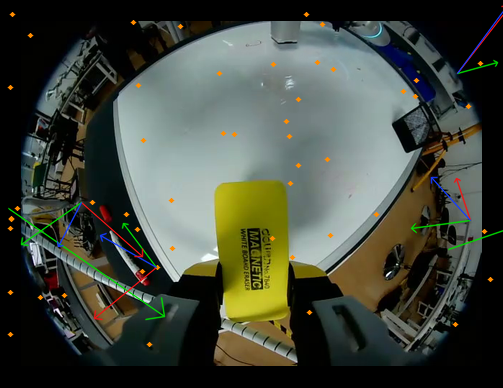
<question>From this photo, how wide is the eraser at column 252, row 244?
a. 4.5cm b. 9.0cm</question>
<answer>a</answer>
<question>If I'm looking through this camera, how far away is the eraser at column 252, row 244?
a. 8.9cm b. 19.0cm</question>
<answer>a</answer>
